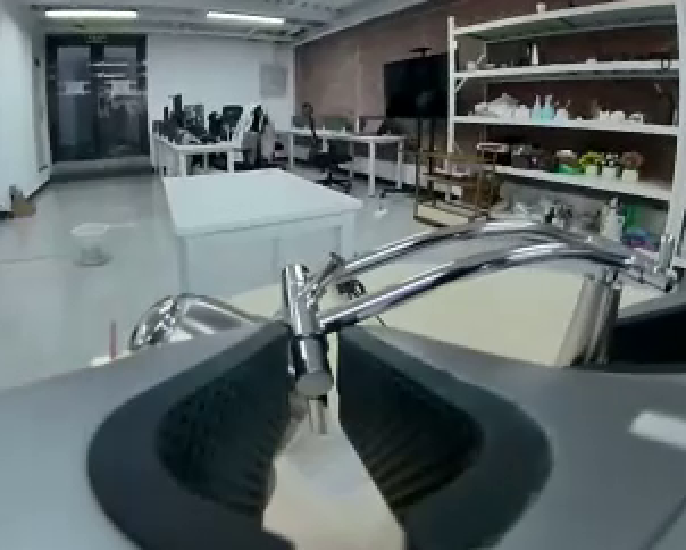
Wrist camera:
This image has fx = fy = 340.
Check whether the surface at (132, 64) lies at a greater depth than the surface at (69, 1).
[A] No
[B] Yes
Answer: [B] Yes
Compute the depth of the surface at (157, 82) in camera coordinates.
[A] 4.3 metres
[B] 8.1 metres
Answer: [A] 4.3 metres
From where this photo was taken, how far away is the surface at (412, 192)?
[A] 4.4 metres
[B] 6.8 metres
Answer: [A] 4.4 metres
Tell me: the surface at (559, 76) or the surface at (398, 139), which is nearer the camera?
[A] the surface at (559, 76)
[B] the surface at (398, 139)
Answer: [A] the surface at (559, 76)
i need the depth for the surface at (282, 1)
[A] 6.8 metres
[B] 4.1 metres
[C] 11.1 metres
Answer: [B] 4.1 metres
